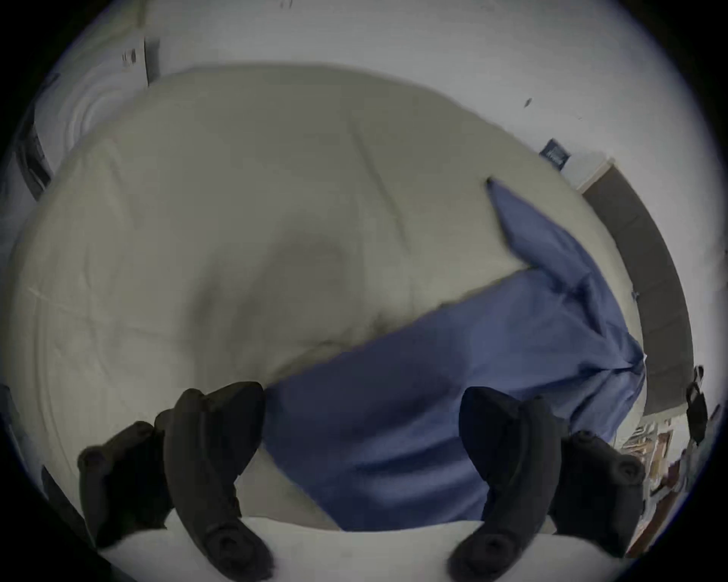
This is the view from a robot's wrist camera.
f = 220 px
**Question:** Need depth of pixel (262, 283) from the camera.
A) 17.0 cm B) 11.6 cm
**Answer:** B)

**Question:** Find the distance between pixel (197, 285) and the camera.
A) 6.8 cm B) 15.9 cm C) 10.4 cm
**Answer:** C)

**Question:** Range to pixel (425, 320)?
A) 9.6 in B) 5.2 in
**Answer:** B)

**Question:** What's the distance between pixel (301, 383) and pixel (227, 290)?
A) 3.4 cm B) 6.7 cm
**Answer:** B)

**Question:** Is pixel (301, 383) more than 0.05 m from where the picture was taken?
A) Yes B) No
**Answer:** A)

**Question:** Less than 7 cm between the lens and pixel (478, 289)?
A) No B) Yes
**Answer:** A)

